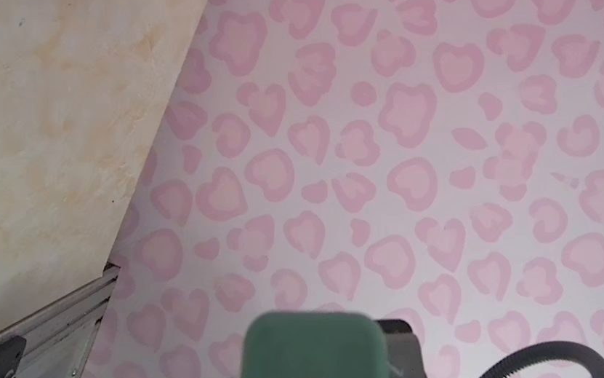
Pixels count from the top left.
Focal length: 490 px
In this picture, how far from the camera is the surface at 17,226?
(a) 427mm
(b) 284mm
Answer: a
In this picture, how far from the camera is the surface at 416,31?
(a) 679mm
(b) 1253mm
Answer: a
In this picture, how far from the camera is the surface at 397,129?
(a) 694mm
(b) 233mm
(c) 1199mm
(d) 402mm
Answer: a
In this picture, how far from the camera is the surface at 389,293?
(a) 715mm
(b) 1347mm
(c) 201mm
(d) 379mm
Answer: a
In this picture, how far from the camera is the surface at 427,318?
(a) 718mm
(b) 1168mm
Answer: a
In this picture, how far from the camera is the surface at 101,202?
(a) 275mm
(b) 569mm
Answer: b
